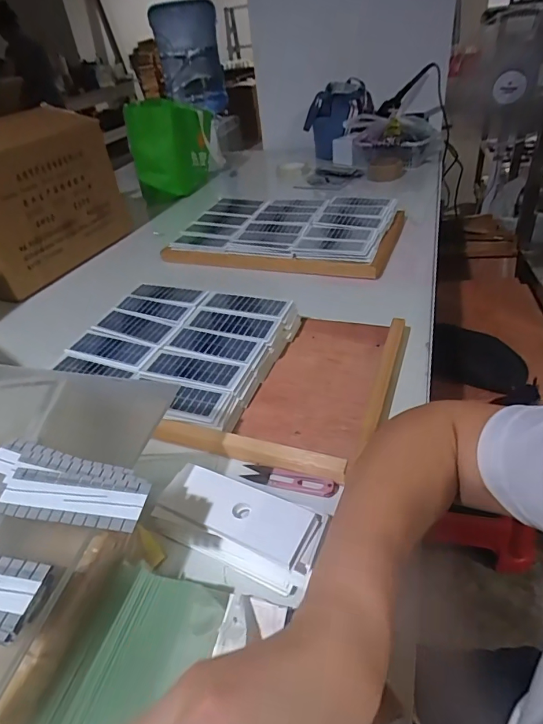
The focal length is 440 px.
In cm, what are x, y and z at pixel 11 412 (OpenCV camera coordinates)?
(-28.0, 5.4, 47.4)

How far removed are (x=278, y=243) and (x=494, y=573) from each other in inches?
37.58

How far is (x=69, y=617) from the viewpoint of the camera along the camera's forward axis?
0.321 metres

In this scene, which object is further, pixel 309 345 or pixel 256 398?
pixel 309 345

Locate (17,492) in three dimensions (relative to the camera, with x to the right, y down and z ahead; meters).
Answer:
(-0.206, 0.106, 0.358)

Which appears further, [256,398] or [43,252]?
[43,252]

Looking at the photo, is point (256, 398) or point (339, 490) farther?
point (256, 398)

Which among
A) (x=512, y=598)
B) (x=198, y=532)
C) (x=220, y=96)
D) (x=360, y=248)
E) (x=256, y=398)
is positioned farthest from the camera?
(x=220, y=96)

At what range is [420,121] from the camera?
1164mm

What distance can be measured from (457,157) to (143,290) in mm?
921

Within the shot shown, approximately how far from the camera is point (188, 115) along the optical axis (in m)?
1.232

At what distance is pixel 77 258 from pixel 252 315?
1.869 feet

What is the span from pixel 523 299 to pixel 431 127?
545 mm

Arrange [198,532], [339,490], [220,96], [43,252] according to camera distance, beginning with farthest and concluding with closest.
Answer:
1. [220,96]
2. [43,252]
3. [339,490]
4. [198,532]

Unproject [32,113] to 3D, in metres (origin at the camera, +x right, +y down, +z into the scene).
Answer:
(-0.530, -0.551, 0.978)

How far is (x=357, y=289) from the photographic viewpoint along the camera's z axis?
2.686 feet

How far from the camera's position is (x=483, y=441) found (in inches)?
13.30

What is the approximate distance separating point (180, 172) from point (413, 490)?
1228mm

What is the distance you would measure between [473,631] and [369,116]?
4.143ft

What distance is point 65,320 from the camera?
1047 mm

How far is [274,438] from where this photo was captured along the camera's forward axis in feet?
1.684

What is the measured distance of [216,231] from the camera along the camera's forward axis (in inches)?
39.39

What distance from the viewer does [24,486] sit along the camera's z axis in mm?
360
